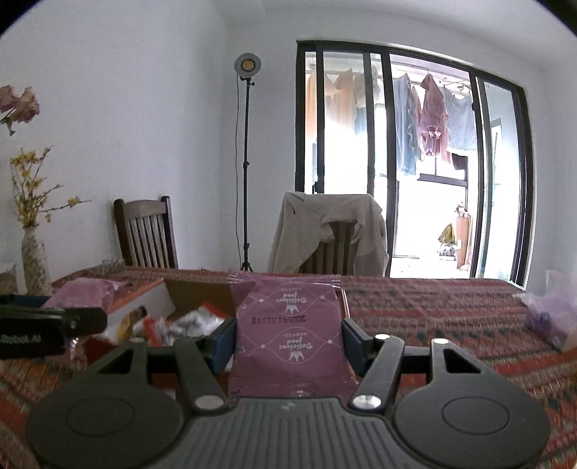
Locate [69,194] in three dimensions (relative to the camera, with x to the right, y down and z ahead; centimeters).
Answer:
(-70.8, -21.3, 62.9)

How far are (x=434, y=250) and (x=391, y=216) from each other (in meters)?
1.947

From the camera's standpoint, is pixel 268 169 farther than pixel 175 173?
Yes

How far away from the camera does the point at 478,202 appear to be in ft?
6.317

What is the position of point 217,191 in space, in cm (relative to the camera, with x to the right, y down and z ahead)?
(-54.5, -52.7, 193.1)

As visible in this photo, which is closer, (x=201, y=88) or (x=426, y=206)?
(x=201, y=88)

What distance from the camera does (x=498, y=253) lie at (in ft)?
6.852

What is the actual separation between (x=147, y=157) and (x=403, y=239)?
326.4 cm

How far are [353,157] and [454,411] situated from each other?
223.4cm

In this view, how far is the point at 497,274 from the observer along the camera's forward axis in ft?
7.043

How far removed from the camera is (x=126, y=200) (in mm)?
940

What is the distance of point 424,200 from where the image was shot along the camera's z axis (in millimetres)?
3318

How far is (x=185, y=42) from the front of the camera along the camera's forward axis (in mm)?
1102

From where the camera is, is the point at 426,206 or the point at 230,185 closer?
the point at 230,185

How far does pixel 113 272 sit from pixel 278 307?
0.805 metres

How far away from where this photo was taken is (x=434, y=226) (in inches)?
134.41

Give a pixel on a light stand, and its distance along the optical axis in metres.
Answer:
(246, 162), 1.715 metres

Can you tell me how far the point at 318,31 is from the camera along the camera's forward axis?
5.388 ft

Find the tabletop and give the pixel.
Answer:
(450, 324)
